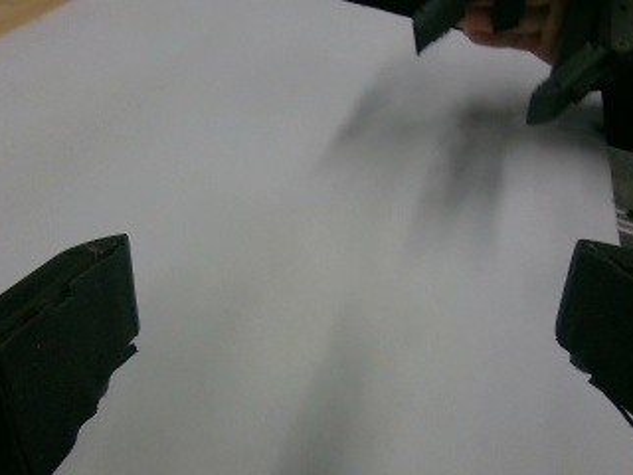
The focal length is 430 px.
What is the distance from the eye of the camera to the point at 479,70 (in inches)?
16.41

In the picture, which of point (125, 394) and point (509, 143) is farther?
point (509, 143)

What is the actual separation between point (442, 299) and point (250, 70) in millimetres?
252

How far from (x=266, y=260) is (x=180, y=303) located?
0.052m

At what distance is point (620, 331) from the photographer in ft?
0.243

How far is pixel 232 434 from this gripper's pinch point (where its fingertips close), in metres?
0.110

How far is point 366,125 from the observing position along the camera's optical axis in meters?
0.335

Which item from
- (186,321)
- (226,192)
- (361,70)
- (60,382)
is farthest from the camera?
(361,70)

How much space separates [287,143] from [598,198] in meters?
0.229

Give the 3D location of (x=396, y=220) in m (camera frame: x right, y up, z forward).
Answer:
(0.051, 0.011, 0.274)

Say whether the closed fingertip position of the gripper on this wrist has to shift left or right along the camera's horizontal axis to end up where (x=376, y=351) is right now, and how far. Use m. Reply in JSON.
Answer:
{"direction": "right", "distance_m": 0.023}

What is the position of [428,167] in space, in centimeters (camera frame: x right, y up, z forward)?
(8.1, 5.1, 31.3)

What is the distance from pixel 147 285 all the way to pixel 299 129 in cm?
16.4

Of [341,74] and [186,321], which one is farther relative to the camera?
[341,74]

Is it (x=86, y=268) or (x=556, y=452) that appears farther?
(x=556, y=452)

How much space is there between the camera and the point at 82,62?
344 mm

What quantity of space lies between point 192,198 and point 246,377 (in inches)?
4.67

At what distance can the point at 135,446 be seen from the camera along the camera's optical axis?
172mm

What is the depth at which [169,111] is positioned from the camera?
31.7 centimetres

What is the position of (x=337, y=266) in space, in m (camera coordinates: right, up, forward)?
(0.012, -0.016, 0.245)

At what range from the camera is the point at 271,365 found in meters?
0.202

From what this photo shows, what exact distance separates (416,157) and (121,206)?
0.204m

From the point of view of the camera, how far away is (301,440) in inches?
7.20

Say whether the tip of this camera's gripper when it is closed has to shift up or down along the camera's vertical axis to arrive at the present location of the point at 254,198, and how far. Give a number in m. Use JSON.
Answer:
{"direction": "up", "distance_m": 0.032}

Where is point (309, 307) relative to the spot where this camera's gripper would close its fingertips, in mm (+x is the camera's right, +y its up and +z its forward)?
(-11, -29, 111)

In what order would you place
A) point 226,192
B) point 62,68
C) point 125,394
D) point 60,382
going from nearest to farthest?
1. point 60,382
2. point 125,394
3. point 226,192
4. point 62,68

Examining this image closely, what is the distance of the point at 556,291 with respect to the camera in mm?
253
